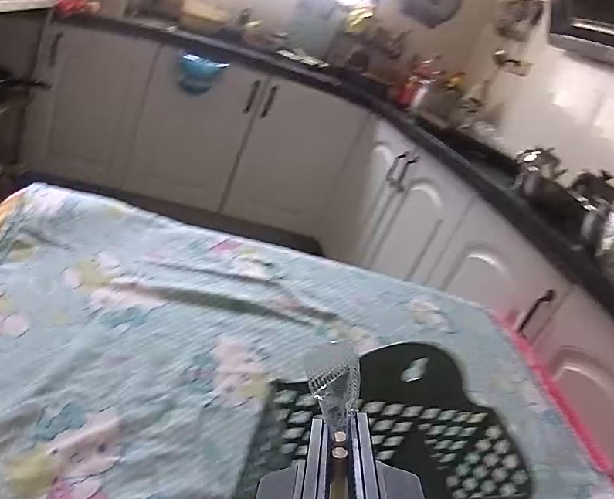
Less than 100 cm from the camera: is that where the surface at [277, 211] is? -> no
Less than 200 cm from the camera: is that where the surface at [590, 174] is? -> yes
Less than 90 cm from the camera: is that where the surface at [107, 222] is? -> yes
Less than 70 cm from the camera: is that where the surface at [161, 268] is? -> yes
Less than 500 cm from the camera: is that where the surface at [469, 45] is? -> yes
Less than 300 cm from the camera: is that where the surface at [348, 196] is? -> yes
